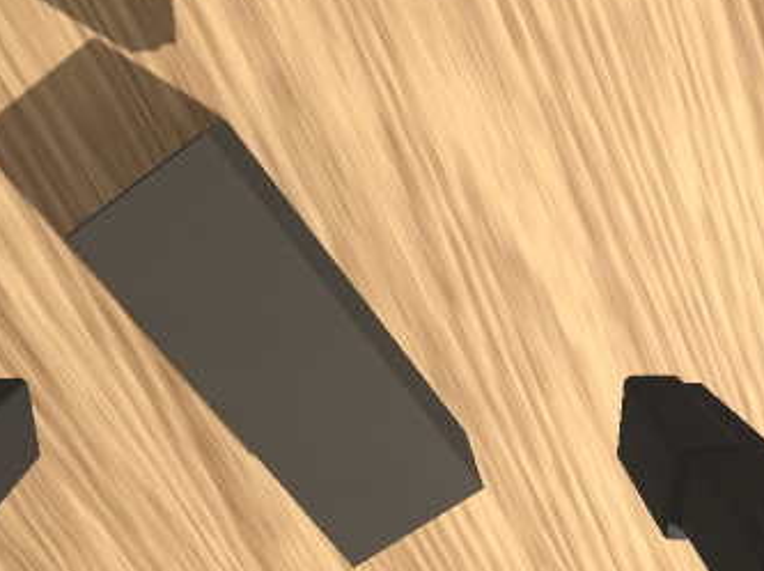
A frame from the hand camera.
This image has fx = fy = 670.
Q1. Which is closer, pixel x=88, y=395 or the block, to the gripper fingertips?
A1. The block

Q2. Do I correct left or right to get aligned with pixel x=26, y=147?
A2. Left

Q3. What vertical offset, in the gripper frame, lies between pixel x=26, y=147 and the gripper's approach axis? In centimetres, please.
A3. 3.1 cm up

Q4. Forward gap along the gripper's pointing direction between gripper tips and pixel x=26, y=147? In centimetres, please.
A4. About 7.6 cm

